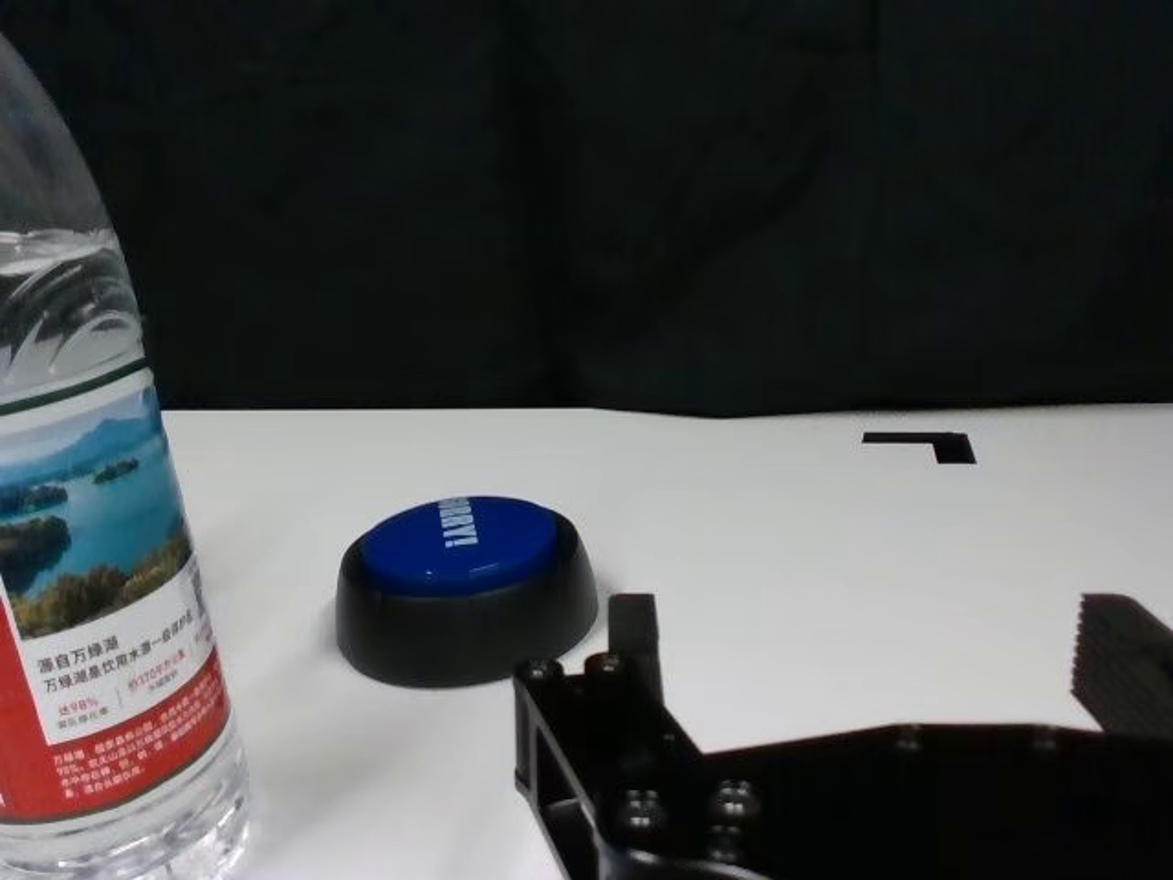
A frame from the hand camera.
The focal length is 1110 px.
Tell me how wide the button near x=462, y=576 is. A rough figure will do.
Roughly 0.08 m.
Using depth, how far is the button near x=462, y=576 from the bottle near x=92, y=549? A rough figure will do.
Roughly 0.13 m.
